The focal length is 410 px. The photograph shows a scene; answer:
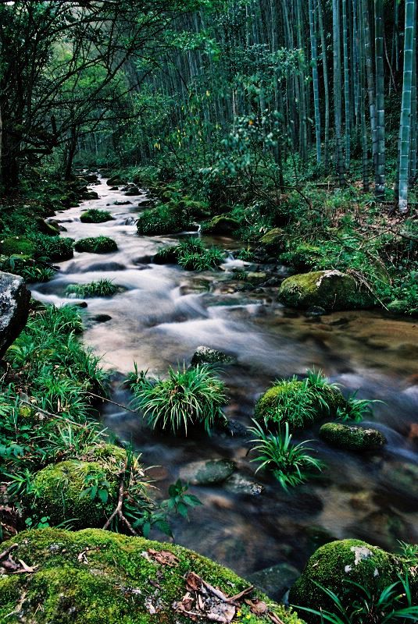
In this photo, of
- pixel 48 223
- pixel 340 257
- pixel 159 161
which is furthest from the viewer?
pixel 159 161

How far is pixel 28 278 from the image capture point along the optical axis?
7.93 metres

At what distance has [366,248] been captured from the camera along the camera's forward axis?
7.46 meters

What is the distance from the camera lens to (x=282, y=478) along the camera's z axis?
3.32 metres

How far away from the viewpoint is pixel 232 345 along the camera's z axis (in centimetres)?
591

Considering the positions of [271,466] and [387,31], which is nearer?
[271,466]

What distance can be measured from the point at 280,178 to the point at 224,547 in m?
9.83

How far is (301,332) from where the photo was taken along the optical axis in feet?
20.2

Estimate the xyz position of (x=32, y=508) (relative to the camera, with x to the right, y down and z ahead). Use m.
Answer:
(-1.05, 1.16, 2.41)

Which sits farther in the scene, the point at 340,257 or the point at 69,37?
the point at 69,37

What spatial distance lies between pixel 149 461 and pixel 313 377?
1.94 meters

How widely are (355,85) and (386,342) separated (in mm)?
12570

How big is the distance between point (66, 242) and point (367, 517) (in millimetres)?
8821

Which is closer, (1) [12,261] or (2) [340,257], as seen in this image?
(1) [12,261]

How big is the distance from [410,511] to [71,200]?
58.3 feet

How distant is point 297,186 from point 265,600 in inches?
384

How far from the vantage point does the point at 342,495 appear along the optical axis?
324 centimetres

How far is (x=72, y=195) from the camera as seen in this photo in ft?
61.3

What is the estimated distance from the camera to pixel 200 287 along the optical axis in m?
8.22

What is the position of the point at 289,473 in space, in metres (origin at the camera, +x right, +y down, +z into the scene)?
(0.67, 1.36, 3.40)

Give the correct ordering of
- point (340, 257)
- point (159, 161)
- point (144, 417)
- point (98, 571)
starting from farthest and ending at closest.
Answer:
1. point (159, 161)
2. point (340, 257)
3. point (144, 417)
4. point (98, 571)

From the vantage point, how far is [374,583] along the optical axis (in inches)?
81.3

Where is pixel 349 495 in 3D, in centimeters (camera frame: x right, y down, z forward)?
(112, 147, 325)
